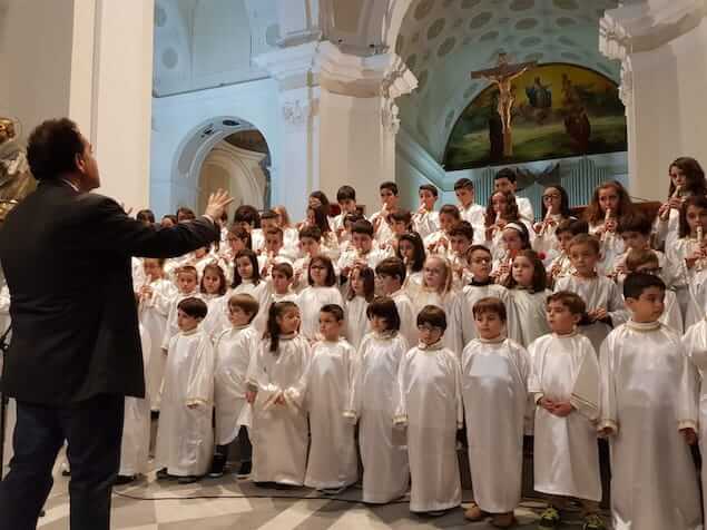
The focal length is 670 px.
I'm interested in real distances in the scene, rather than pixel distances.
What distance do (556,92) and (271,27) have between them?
914cm

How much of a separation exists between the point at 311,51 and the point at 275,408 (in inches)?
320

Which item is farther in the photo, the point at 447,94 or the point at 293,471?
the point at 447,94

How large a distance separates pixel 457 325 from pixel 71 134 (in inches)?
122

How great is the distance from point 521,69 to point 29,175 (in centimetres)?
953

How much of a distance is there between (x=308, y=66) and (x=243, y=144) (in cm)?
594

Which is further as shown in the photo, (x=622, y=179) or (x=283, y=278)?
(x=622, y=179)

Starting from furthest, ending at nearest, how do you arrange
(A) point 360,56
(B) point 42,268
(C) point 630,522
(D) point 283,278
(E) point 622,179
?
(E) point 622,179
(A) point 360,56
(D) point 283,278
(C) point 630,522
(B) point 42,268

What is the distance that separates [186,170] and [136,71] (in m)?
8.80

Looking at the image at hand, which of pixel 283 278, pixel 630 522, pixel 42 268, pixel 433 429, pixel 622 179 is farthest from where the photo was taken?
pixel 622 179

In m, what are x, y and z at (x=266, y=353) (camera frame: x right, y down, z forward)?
(-0.63, 0.64, 4.87)

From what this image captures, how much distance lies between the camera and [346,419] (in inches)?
183

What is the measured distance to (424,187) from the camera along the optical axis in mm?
6785

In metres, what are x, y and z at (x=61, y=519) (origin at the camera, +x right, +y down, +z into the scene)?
(-1.68, 1.46, 3.87)

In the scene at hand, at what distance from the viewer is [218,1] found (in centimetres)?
1420

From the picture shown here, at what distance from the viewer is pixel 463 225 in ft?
17.7

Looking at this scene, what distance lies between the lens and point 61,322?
2.28 meters

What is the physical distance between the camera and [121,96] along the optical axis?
6004 mm

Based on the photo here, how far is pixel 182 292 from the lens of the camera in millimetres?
5973

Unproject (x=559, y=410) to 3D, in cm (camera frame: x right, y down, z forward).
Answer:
(116, 82, 378)

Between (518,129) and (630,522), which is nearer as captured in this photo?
(630,522)

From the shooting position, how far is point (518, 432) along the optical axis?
401 cm

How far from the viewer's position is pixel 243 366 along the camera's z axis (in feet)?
17.0
